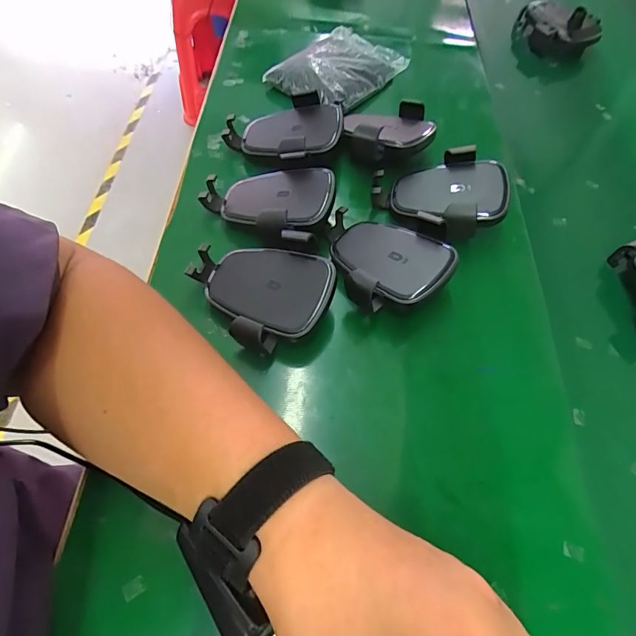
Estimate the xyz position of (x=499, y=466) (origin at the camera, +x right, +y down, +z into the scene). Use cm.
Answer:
(13.1, 10.7, 29.6)

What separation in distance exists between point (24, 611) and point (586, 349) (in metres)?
0.43

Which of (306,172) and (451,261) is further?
(306,172)

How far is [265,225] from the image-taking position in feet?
1.16

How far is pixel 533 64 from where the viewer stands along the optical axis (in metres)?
0.58

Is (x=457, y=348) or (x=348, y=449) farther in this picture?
(x=457, y=348)

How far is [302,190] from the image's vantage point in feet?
1.21

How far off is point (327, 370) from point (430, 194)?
0.20 m

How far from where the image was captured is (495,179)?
14.65 inches

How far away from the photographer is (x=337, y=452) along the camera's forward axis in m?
0.29

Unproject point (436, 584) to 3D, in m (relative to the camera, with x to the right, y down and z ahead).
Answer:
(0.047, 0.107, 0.165)

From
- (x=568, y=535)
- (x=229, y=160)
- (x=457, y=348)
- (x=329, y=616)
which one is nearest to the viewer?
(x=329, y=616)

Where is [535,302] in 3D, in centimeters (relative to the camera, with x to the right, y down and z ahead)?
(18.8, -1.4, 35.6)

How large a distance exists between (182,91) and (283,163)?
1.48 metres

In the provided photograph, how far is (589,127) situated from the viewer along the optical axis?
922 millimetres

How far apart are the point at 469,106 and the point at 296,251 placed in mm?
335

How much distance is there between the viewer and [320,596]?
0.525 feet

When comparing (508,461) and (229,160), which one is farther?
(229,160)

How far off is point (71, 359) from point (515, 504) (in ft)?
0.96

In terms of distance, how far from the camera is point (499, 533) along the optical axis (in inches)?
10.77

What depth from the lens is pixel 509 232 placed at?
1.246 ft

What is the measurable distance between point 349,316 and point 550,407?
0.563ft

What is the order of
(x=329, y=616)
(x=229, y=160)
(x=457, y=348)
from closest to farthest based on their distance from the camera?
(x=329, y=616) < (x=457, y=348) < (x=229, y=160)
